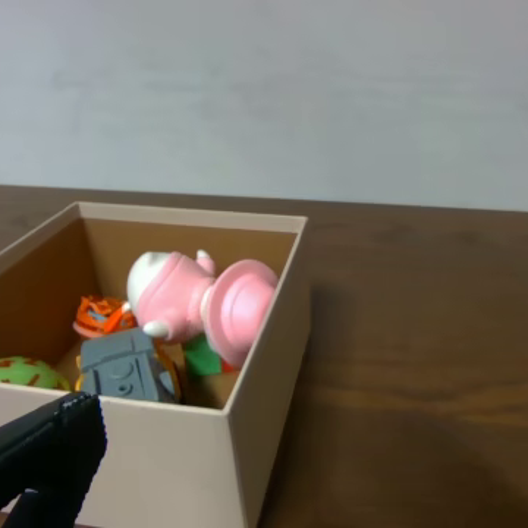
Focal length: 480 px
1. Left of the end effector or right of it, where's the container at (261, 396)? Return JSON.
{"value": "left"}
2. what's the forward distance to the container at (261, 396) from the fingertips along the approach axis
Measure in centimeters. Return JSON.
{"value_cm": 11.6}
